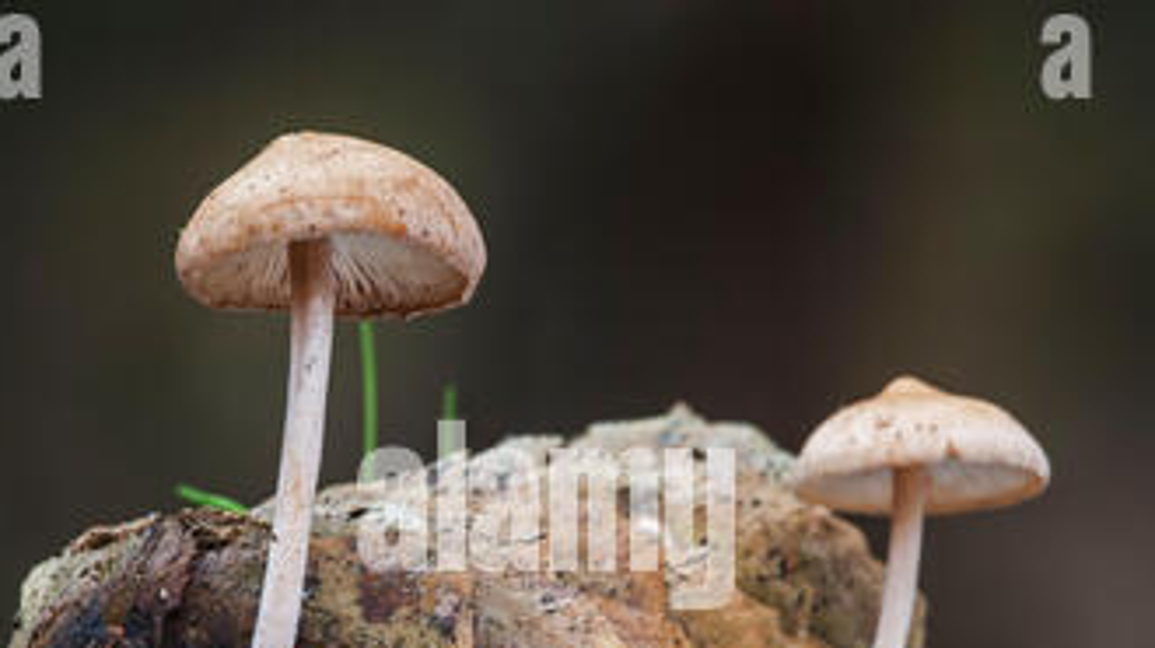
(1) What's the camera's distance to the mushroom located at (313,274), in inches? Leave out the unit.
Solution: 5
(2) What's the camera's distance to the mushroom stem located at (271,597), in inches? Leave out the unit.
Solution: 5
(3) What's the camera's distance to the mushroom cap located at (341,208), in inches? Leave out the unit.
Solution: 5
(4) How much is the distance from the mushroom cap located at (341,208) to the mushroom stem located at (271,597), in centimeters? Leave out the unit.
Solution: 2
